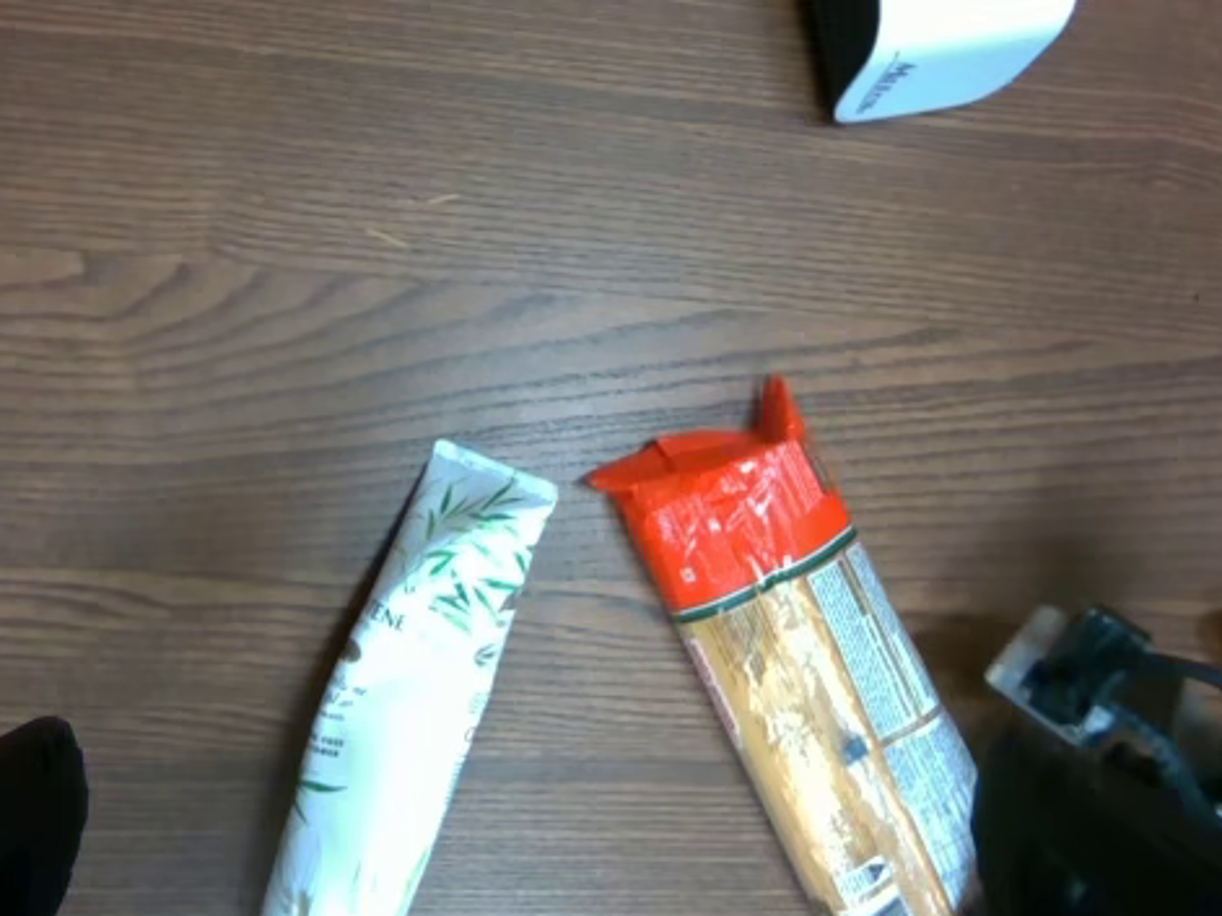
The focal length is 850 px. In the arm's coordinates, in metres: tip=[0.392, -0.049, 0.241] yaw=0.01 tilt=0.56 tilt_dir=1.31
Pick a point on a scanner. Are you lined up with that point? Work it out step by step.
Scanner: pixel (937, 48)
Where the gripper would land: (419, 611)
Error right in the image ≈ 0.199 m
Error up in the image ≈ 0.221 m
Image right, in the arm's axes = (cos(yaw), sin(yaw)) = (cos(0.01), sin(0.01)) = (1.000, 0.010)
Image up, in the arm's axes = (-sin(yaw), cos(yaw)) = (-0.010, 1.000)
Move = error right · image right + error up · image up = 0.199 · (1.000, 0.010) + 0.221 · (-0.010, 1.000) = (0.197, 0.223) m
Target = tip + move = (0.392, -0.049) + (0.197, 0.223) = (0.589, 0.174) m
Distance to move = √(0.197² + 0.223²) = 0.298 m
Lined up (within 0.02 m)? 0.298 ≥ 0.02, so no
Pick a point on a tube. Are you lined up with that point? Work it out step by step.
Tube: pixel (411, 688)
Where the gripper would land: (419, 611)
Error right in the image ≈ -0.002 m
Error up in the image ≈ -0.026 m
Image right, in the arm's axes = (cos(yaw), sin(yaw)) = (cos(0.01), sin(0.01)) = (1.000, 0.010)
Image up, in the arm's axes = (-sin(yaw), cos(yaw)) = (-0.010, 1.000)
Move = error right · image right + error up · image up = -0.002 · (1.000, 0.010) + (-0.026) · (-0.010, 1.000) = (-0.002, -0.026) m
Target = tip + move = (0.392, -0.049) + (-0.002, -0.026) = (0.390, -0.075) m
Distance to move = √((-0.002)² + (-0.026)²) = 0.026 m
Lined up (within 0.02 m)? 0.026 ≥ 0.02, so no
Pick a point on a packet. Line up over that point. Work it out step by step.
Packet: pixel (810, 688)
Where the gripper would land: (419, 611)
Error right in the image ≈ 0.156 m
Error up in the image ≈ -0.033 m
Image right, in the arm's axes = (cos(yaw), sin(yaw)) = (cos(0.01), sin(0.01)) = (1.000, 0.010)
Image up, in the arm's axes = (-sin(yaw), cos(yaw)) = (-0.010, 1.000)
Move = error right · image right + error up · image up = 0.156 · (1.000, 0.010) + (-0.033) · (-0.010, 1.000) = (0.156, -0.031) m
Target = tip + move = (0.392, -0.049) + (0.156, -0.031) = (0.548, -0.080) m
Distance to move = √(0.156² + (-0.031)²) = 0.159 m
Already lined up (within 0.02 m)? 0.159 ≥ 0.02, so no
